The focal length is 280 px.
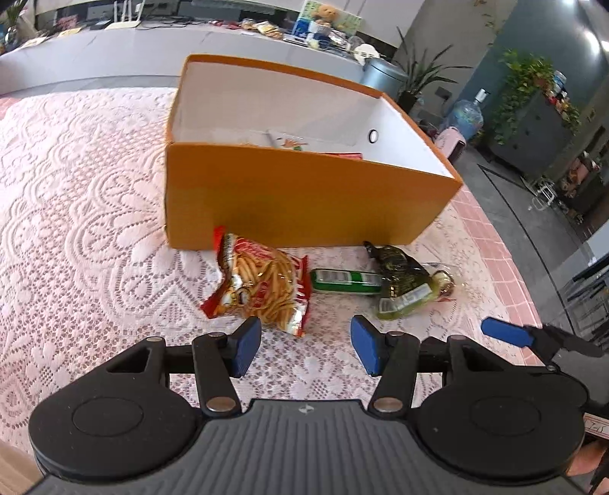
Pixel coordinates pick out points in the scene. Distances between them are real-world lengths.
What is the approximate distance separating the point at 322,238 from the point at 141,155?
0.248 metres

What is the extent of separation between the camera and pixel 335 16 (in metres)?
1.319

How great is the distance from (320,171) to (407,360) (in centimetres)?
16.4

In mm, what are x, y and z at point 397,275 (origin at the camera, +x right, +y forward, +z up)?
(96, 289, -23)

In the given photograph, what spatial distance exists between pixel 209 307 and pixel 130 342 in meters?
0.077

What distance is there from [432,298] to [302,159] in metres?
0.201

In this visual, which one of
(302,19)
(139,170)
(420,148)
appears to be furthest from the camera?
(302,19)

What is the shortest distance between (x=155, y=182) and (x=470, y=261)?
0.455m

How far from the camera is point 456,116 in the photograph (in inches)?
77.42

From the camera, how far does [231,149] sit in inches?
6.83

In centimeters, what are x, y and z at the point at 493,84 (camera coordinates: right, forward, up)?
(168.7, 178.9, 152.3)

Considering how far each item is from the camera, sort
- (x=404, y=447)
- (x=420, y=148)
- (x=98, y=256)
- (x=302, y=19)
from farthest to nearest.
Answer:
(x=302, y=19)
(x=420, y=148)
(x=98, y=256)
(x=404, y=447)

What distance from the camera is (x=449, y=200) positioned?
0.969ft

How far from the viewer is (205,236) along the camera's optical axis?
239 millimetres

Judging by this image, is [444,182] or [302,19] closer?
[444,182]

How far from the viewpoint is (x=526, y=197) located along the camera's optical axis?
2234mm

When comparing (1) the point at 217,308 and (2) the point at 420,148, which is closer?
(1) the point at 217,308

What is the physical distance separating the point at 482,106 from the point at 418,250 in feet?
8.325

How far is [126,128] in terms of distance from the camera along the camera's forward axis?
1.043 feet

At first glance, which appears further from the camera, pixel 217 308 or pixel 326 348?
pixel 326 348

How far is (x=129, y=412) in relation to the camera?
0.165 ft

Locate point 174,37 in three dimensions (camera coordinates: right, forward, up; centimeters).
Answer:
(-70.9, 107.1, 116.8)

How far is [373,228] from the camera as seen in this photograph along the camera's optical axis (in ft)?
0.984
